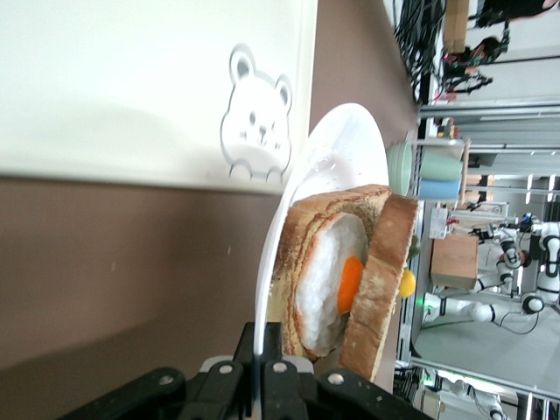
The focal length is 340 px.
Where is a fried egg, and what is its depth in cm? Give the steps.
Location: (337, 254)
Edge pixels: (308, 349), (350, 214)
Span in the image = sqrt((350 - 308)^2 + (349 - 214)^2) = 141 px
Real span: about 7.9 cm
Distance = focal length * real span / span in the image = 340 * 7.9 / 141 = 19.0 cm
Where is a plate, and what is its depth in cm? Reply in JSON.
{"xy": [343, 153], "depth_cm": 22.4}
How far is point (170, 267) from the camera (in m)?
0.21
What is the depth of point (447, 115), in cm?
121.3
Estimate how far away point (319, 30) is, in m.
0.39
